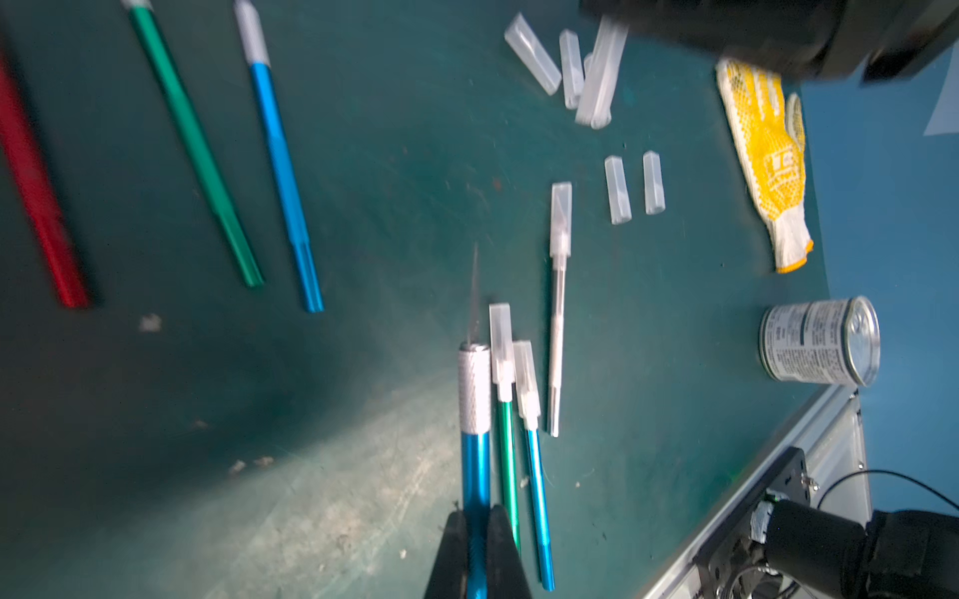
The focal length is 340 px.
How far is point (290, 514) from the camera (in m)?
0.139
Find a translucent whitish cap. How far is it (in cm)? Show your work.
Location: (501, 327)
Edge pixels: (500, 303), (504, 383)
Size in pixels = √((504 - 500)² + (383 - 303)²) = 80 px
Physical size ≈ 4.1 cm
Depth = focal length · physical size / size in pixels = 340 · 4.1 / 80 = 17.4 cm
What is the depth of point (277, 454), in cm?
13.7
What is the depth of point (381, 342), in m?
0.156
